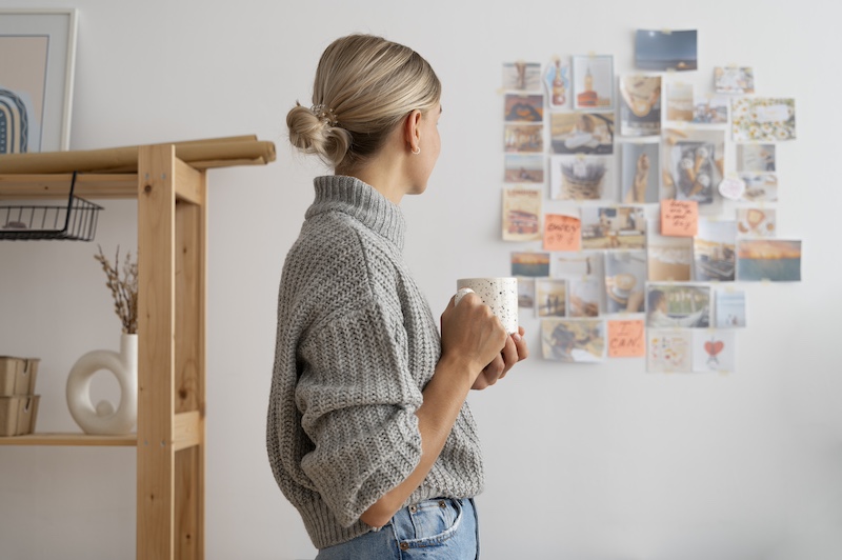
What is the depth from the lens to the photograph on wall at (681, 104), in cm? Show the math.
Edge pixels: (679, 81), (679, 121)
True size across the line of sight ~ 10.1 cm
Apparent size = 121 - 81 = 40 px
Focal length ~ 860 px
Distance = focal length * true size / apparent size = 860 * 10.1 / 40 = 217.2 cm
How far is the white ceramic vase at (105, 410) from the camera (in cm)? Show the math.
Edge pixels: (123, 332), (123, 435)
True size across the line of sight ~ 23.2 cm
Apparent size = 435 - 332 = 103 px
Distance = focal length * true size / apparent size = 860 * 23.2 / 103 = 193.7 cm
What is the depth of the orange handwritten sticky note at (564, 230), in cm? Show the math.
Edge pixels: (543, 232), (581, 232)
True size across the line of sight ~ 9.5 cm
Apparent size = 581 - 543 = 38 px
Distance = focal length * true size / apparent size = 860 * 9.5 / 38 = 215.0 cm
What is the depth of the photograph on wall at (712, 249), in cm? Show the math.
Edge pixels: (715, 218), (715, 281)
True size across the line of sight ~ 15.5 cm
Apparent size = 281 - 218 = 63 px
Distance = focal length * true size / apparent size = 860 * 15.5 / 63 = 211.6 cm
